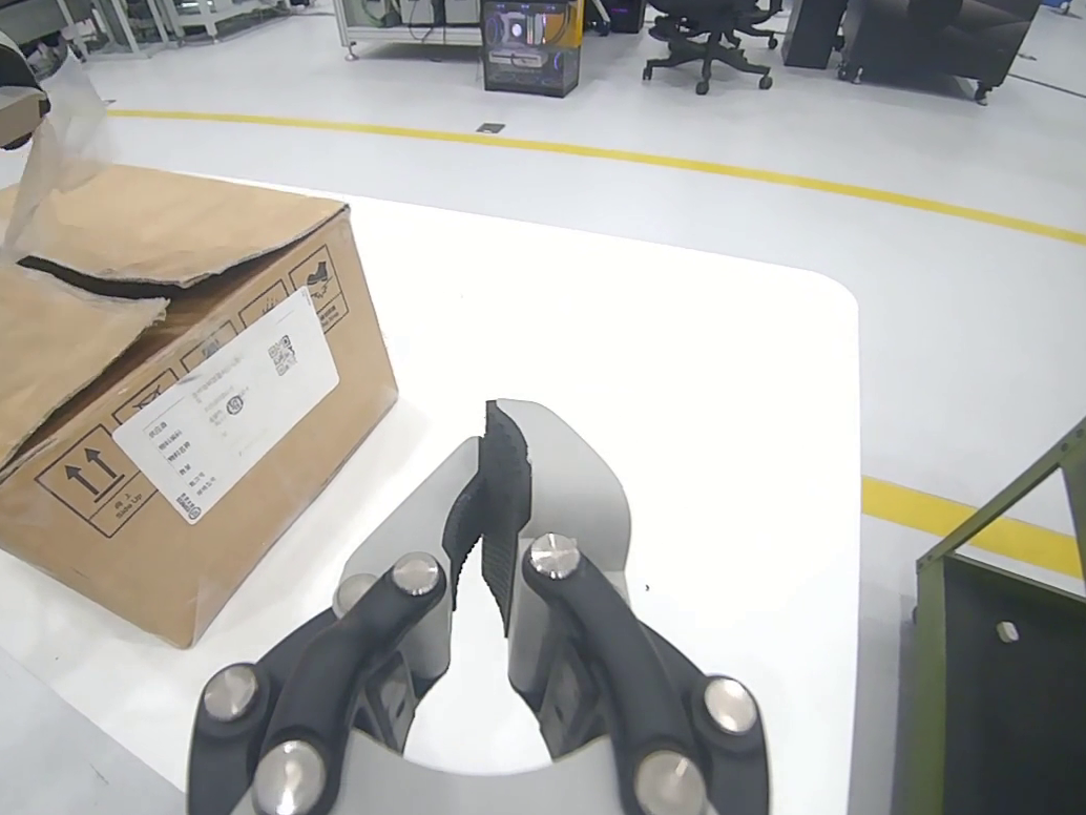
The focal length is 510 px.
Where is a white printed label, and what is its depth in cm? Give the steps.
Pixel: (195, 442)
Edge pixels: (151, 480), (322, 333)
Apparent size = √((322 - 151)² + (480 - 333)²) = 225 px
Real size ≈ 12.7 cm
Distance from the camera = focal length · real size / apparent size = 510 · 12.7 / 225 = 28.8 cm
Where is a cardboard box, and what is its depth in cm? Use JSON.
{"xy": [129, 408], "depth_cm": 22.6}
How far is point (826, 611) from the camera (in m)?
0.29
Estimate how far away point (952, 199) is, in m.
1.77
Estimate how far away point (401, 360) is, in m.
0.45
